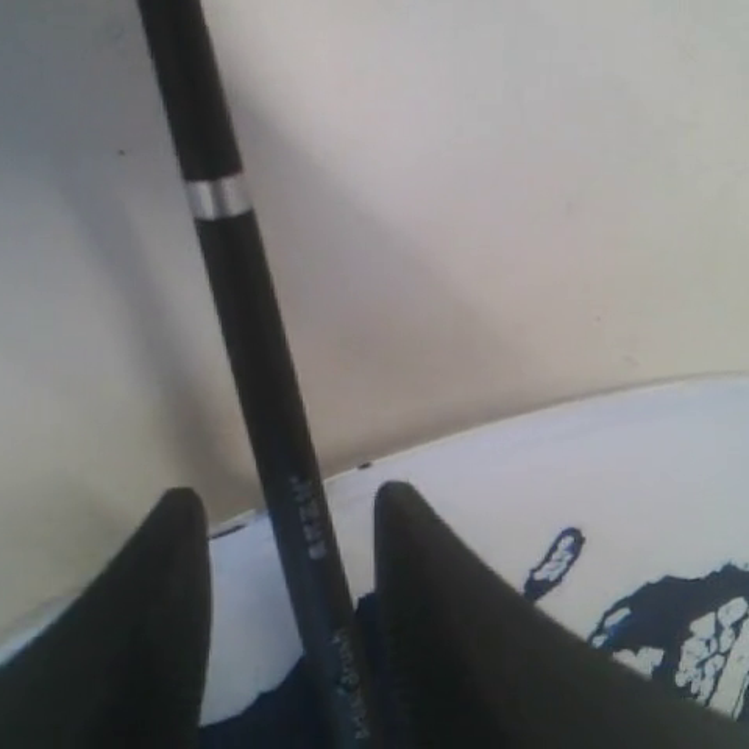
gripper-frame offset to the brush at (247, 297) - left: 6 millimeters, up: 37 millimeters, forward: 17 millimeters
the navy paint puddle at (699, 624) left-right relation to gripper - right
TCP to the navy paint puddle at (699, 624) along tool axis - 57 millimeters
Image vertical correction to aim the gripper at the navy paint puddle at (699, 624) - down
